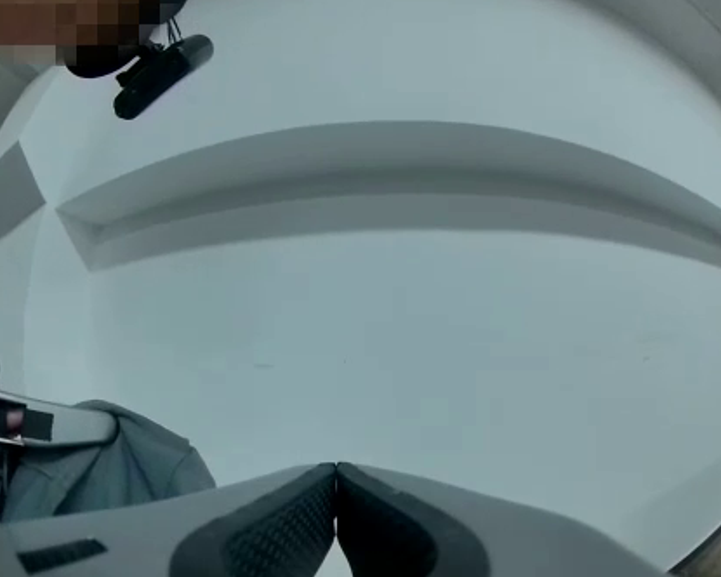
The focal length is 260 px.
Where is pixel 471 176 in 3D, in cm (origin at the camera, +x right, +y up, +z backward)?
(26.9, 27.8, -62.0)

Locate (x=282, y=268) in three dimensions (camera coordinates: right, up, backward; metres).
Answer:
(-0.167, 0.046, -0.555)

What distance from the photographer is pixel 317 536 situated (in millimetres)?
70

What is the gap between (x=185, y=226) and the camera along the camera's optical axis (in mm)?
588

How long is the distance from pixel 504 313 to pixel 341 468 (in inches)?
21.51

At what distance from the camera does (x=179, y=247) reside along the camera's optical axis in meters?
0.573

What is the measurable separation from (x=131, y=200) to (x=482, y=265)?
87.0 centimetres

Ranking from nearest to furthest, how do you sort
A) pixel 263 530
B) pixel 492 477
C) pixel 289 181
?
pixel 263 530 → pixel 492 477 → pixel 289 181

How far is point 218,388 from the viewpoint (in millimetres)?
483

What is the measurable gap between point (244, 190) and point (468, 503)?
0.704m

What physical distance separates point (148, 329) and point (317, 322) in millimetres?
423

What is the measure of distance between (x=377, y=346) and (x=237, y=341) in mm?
296

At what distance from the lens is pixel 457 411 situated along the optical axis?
47.8 centimetres

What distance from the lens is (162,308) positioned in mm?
532

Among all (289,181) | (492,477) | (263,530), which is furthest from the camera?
(289,181)

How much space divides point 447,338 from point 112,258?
0.896 meters

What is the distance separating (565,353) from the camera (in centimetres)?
51.0

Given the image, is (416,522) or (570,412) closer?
(416,522)

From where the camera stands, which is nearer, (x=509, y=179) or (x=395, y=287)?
(x=395, y=287)

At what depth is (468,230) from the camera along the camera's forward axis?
0.583m

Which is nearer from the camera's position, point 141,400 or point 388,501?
point 388,501

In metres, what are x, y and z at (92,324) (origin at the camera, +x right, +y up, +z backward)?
(-0.739, -0.063, -0.522)

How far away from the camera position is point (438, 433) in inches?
18.32
